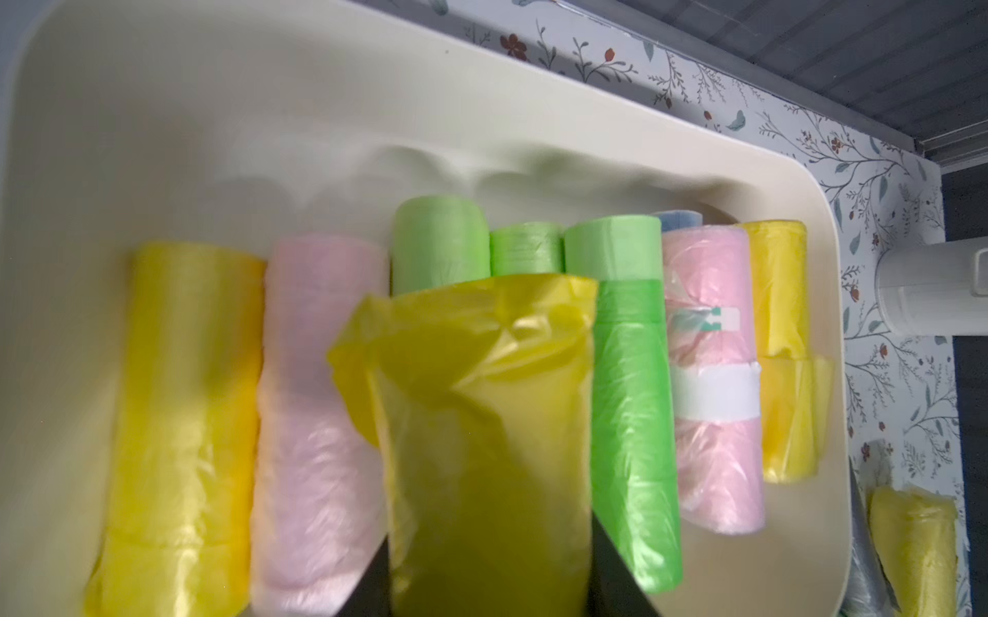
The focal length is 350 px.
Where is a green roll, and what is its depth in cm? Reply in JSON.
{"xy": [440, 234], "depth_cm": 14.9}
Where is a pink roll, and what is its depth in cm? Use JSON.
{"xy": [715, 369], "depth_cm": 15.7}
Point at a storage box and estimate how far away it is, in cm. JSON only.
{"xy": [234, 123], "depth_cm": 15.5}
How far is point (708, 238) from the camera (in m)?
0.161
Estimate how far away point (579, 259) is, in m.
0.153
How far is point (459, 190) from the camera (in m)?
0.200
